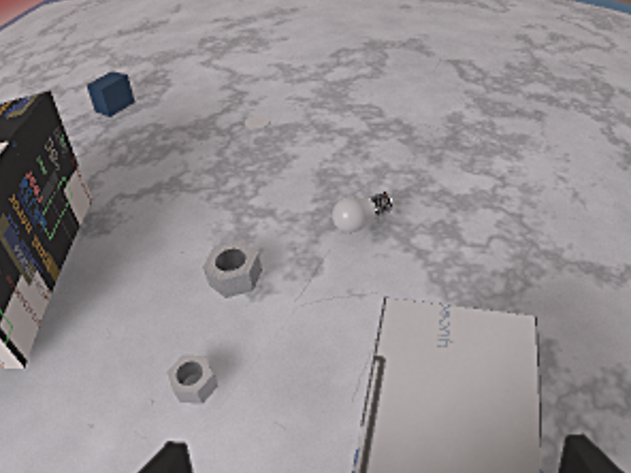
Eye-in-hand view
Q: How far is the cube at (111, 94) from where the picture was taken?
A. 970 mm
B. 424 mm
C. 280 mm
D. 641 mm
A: B
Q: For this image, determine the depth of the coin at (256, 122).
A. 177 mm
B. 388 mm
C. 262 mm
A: B
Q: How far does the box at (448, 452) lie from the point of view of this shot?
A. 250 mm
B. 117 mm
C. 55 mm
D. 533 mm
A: B
